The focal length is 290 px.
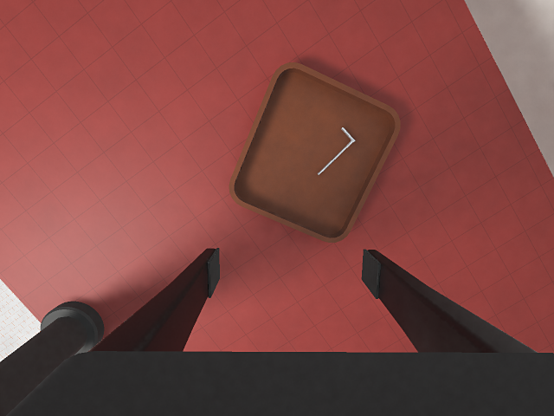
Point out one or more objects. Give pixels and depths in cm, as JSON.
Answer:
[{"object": "hex key", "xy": [340, 152], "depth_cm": 42.0}, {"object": "tray", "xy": [306, 146], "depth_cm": 42.1}]

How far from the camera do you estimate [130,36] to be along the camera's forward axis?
0.40 metres

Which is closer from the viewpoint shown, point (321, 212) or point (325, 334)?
point (321, 212)

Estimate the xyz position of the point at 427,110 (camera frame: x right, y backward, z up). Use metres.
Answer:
(0.216, -0.417, 0.140)

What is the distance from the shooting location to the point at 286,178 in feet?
1.41

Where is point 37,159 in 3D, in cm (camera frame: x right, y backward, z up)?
(-35.0, -42.4, 7.2)

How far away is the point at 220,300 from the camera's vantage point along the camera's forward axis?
467mm

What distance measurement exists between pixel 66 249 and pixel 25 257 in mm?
66

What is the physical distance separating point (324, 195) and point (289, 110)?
133 millimetres

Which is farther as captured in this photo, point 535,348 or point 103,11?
point 535,348

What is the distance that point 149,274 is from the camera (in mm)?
458

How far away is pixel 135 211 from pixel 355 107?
35.8cm

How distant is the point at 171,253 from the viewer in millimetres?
452

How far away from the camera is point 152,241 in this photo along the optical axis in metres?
0.45

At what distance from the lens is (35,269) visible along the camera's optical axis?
1.493 feet

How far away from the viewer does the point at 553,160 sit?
2.316 feet

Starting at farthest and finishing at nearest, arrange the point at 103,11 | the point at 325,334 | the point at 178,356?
the point at 325,334
the point at 103,11
the point at 178,356

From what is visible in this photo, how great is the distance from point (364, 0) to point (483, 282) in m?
0.46
